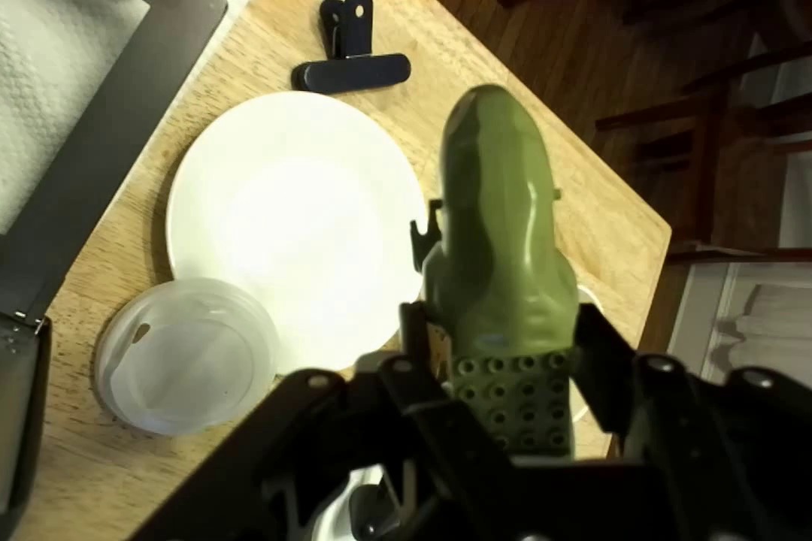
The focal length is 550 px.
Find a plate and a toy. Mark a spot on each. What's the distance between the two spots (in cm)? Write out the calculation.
Plate: at (298, 218), depth ≈ 34.9 cm
Toy: at (497, 226), depth ≈ 14.1 cm
Difference in the image plane ≈ 9.2 cm
Depth difference = 34.9 − 14.1 = 20.8 cm
Total distance = √(difference in the image plane² + depth difference²) = √(9.2² + 20.8²) = 22.7 cm
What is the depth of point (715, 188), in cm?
148.9
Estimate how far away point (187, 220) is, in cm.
30.9
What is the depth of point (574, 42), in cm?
174.8
